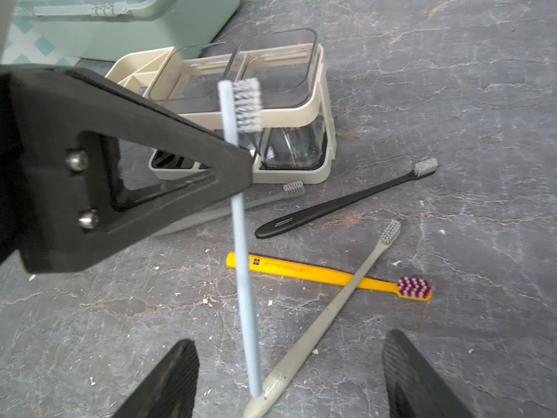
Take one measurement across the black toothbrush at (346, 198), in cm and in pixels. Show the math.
Real size ≈ 18.6 cm
Edge pixels: (255, 235), (437, 163)
Size in the image = √((437 - 255)² + (235 - 163)²) = 196 px
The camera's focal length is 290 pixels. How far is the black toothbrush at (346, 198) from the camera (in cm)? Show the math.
Depth = focal length · real size / size in the image = 290 · 18.6 / 196 = 27.5 cm
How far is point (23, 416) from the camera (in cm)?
25.7
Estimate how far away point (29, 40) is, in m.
0.598
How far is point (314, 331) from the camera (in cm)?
22.6
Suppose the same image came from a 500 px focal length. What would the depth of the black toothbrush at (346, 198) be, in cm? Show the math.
Depth = focal length · real size / size in the image = 500 · 18.6 / 196 = 47.4 cm
